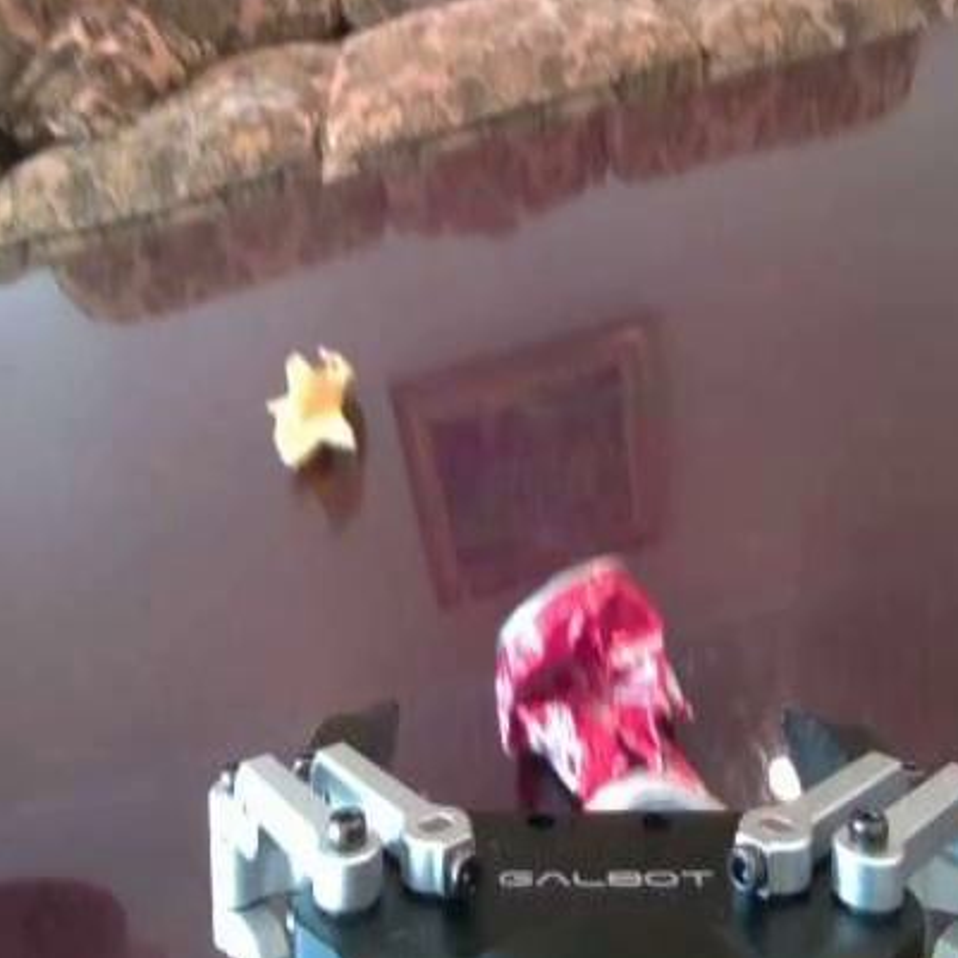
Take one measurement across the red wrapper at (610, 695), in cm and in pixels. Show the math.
Actual span ~ 6.6 cm
Edges: (499, 729), (678, 676)
Span in the image = sqrt((678 - 499)**2 + (729 - 676)**2) = 187 px
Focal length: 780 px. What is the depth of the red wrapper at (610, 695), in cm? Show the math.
Distance = focal length * actual span / span in the image = 780 * 6.6 / 187 = 27.5 cm
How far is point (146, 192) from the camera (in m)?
1.090
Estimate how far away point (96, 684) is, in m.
0.360
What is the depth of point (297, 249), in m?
0.673
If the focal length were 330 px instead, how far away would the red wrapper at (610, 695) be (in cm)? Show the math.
Distance = focal length * actual span / span in the image = 330 * 6.6 / 187 = 11.6 cm
